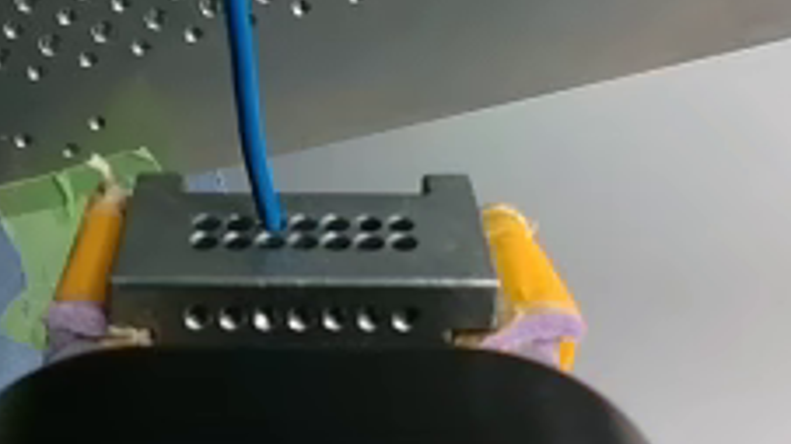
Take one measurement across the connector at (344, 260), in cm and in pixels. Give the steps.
True span ≈ 4.0 cm
Endpoints: (113, 260), (491, 260)
Span in the image = 491 − 113 = 378 px
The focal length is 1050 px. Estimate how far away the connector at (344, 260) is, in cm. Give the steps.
Distance from the camera = focal length × true span ÷ span in the image = 1050 × 4.0 ÷ 378 = 11.1 cm
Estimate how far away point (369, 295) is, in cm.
10.8
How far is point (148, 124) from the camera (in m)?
0.405
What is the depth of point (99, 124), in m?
0.406
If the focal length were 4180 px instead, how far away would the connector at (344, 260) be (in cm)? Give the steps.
Distance from the camera = focal length × true span ÷ span in the image = 4180 × 4.0 ÷ 378 = 44.2 cm
